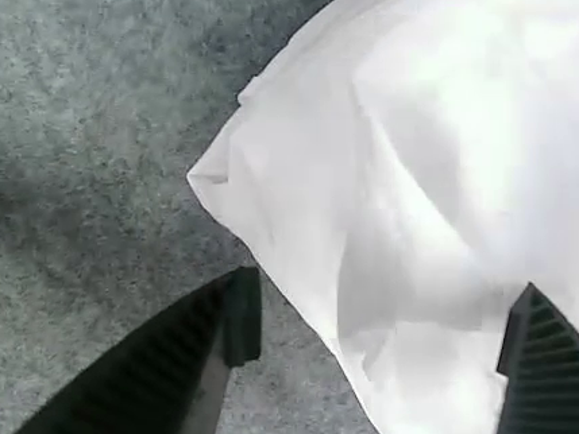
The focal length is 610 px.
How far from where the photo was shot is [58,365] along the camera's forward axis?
0.754ft

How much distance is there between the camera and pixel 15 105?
0.19 meters

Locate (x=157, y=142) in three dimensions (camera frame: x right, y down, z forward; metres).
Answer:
(-0.044, -0.025, 0.200)

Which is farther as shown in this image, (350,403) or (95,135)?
(350,403)

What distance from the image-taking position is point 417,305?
0.14 meters

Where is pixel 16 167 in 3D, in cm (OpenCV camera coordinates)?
(-8.9, -1.6, 20.1)

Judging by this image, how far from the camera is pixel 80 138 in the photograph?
199 mm

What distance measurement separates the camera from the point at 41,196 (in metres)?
0.20

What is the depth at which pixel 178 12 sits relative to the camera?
185mm

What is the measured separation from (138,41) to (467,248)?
119 millimetres

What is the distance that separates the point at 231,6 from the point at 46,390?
156mm

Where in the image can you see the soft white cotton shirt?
(504, 107)

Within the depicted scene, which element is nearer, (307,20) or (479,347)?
(479,347)

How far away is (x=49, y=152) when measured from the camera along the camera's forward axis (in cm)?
20.0

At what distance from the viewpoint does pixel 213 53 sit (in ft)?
0.62

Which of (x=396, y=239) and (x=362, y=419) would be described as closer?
(x=396, y=239)

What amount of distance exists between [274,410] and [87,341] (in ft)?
0.25

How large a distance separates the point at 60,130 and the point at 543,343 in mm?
157
